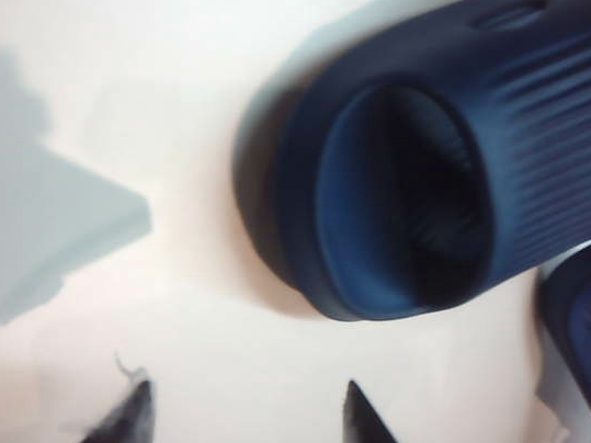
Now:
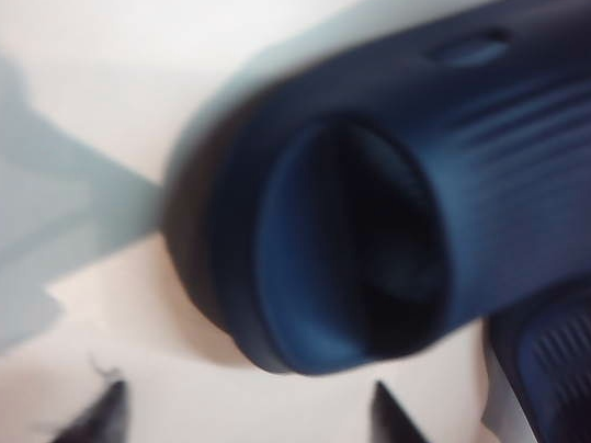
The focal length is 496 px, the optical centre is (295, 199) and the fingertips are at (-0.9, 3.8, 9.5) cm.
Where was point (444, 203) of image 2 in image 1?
[486, 153]
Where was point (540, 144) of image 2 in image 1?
[578, 96]
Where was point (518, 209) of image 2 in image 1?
[559, 159]
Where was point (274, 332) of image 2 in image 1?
[334, 278]
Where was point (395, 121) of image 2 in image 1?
[441, 81]
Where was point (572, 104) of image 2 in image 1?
out of view
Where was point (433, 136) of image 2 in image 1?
[477, 93]
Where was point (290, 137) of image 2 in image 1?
[346, 101]
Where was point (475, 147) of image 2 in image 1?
[515, 101]
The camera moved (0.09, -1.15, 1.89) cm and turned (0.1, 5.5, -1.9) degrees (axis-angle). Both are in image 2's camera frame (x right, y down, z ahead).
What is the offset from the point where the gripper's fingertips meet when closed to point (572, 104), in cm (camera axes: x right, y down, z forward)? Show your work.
In image 1: out of view, so can't triangulate
Depth by eye ≈ 14.8 cm
Right of the camera = (x - centre x) * depth / focal length = (572 - 295) * 14.8 / 496 = 8.3 cm
Down from the camera = (y - centre y) * depth / focal length = (104 - 199) * 14.8 / 496 = -2.8 cm
Offset = (right, down, depth) - fingertips = (8.3, -2.8, 14.8) - (-0.9, 3.8, 9.5) = (9.2, -6.6, 5.3) cm
Between the fingers? no
